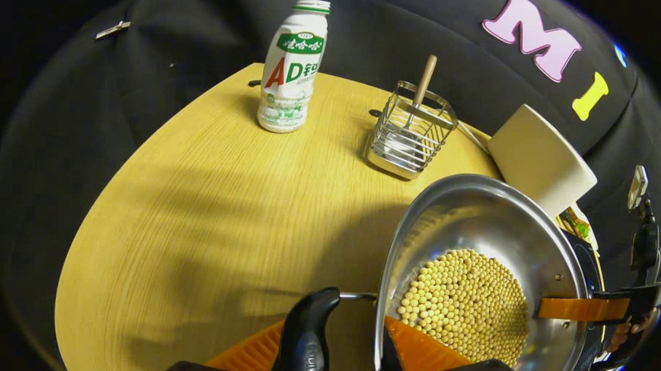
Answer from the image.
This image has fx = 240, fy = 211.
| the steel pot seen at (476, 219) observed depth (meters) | 0.217 |
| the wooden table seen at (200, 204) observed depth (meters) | 0.190 |
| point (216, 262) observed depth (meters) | 0.158 |
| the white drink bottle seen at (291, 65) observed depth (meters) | 0.212 |
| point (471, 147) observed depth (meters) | 0.445 |
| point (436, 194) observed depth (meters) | 0.174 |
